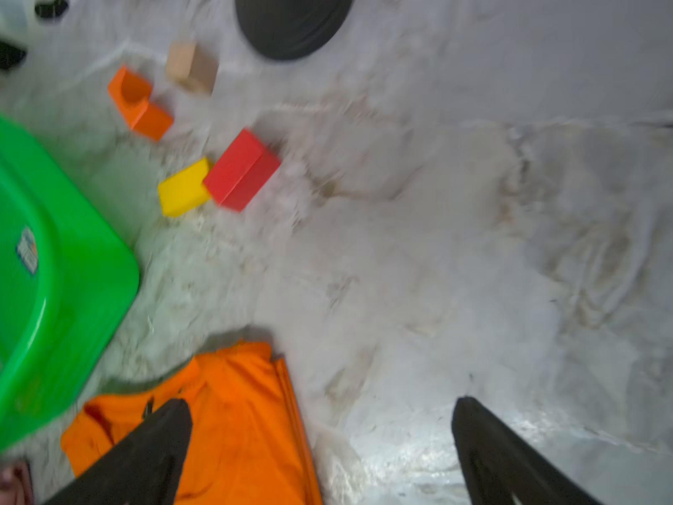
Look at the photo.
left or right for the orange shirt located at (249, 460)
left
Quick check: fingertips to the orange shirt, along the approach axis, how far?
6 centimeters
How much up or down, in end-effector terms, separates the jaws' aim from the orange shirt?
down by 14 centimeters
